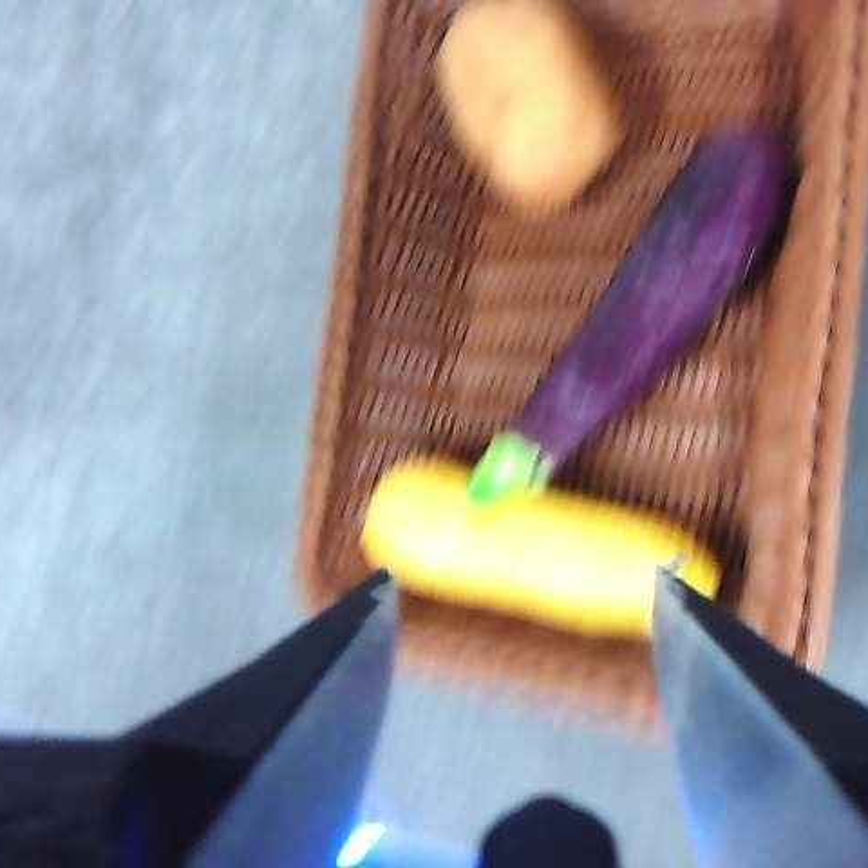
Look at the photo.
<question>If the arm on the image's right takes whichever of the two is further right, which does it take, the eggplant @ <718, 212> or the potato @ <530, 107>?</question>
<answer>the eggplant</answer>
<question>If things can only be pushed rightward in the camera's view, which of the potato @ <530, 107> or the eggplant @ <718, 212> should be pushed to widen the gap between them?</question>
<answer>the eggplant</answer>
